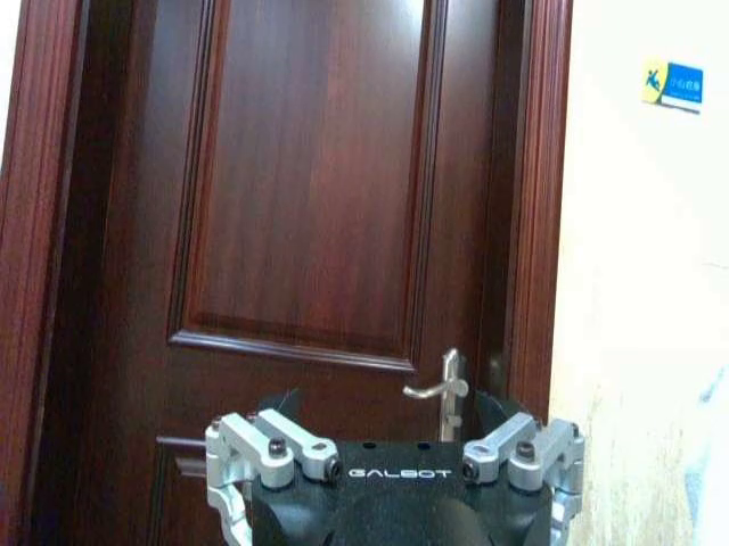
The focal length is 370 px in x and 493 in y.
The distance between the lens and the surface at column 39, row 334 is 0.482 m.
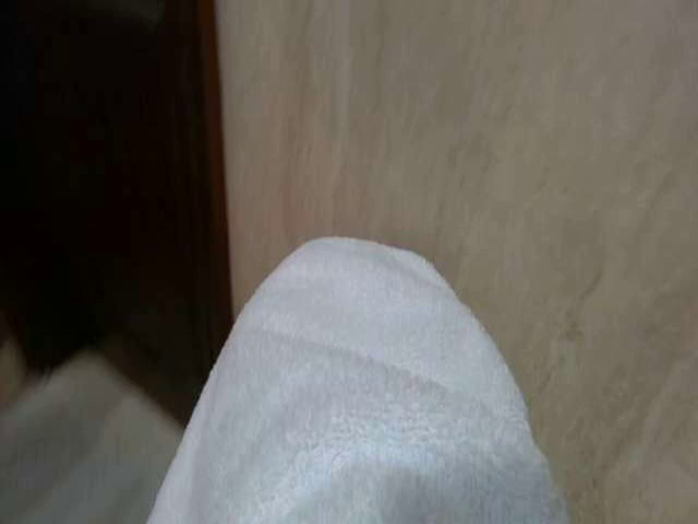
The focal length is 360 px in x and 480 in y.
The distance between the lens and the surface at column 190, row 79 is 0.324 m.
